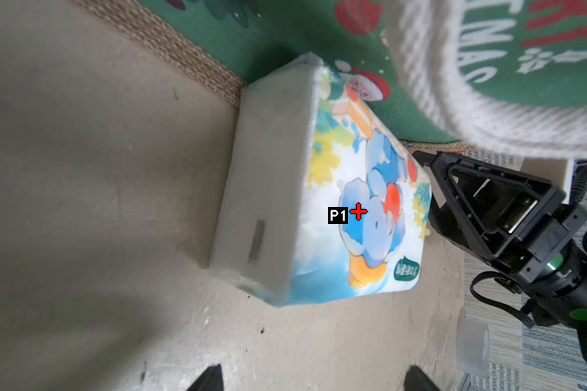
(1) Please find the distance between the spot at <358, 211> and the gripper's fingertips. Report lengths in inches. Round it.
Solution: 2 in
